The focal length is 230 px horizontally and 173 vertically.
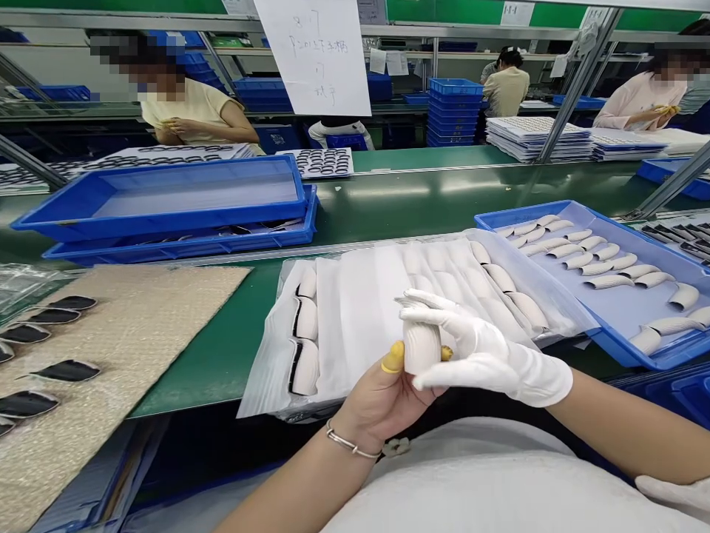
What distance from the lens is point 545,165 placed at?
941 millimetres

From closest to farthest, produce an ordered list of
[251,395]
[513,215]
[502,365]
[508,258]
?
[502,365]
[251,395]
[508,258]
[513,215]

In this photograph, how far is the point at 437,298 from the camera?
229mm

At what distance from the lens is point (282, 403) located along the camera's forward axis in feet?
1.13

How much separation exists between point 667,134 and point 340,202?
10.574 feet

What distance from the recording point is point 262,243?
730 millimetres

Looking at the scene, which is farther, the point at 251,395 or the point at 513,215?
the point at 513,215

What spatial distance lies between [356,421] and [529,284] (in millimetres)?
389

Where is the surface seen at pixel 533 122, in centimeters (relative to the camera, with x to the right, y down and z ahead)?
(94.3, -104.3, 101.4)

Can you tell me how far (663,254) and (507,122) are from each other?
1224 millimetres

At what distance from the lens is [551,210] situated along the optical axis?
23.63 inches

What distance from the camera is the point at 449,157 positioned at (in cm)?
147.2

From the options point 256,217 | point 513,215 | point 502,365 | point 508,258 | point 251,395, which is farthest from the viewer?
point 256,217

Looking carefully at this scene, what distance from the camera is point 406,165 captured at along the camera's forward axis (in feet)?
6.46

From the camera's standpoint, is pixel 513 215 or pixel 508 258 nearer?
pixel 508 258

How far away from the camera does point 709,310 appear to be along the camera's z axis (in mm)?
280

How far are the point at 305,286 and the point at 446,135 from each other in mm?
2502

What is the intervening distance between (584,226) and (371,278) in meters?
0.68

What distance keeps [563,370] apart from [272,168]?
1060mm

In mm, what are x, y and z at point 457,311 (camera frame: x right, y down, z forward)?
(103, 61, 216)

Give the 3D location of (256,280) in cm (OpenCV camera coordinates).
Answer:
(-21.5, 4.4, 65.2)

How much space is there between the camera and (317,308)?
1.499 ft
